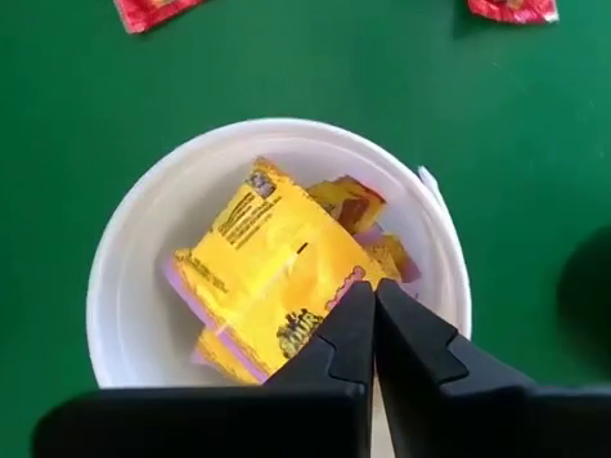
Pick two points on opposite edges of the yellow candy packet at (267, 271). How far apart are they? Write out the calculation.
Actual size ≈ 8.2 cm
Endpoints: (199, 340), (326, 213)
Size in the image = √((326 − 199)² + (340 − 213)²) = 180 px
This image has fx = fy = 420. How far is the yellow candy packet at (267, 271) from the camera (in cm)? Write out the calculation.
Distance from the camera = focal length × actual size ÷ size in the image = 420 × 8.2 ÷ 180 = 19.1 cm
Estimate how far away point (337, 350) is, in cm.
6.7
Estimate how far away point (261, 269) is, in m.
0.182
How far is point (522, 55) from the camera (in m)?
0.262
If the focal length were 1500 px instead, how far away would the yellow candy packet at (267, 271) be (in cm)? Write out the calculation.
Distance from the camera = focal length × actual size ÷ size in the image = 1500 × 8.2 ÷ 180 = 68.3 cm
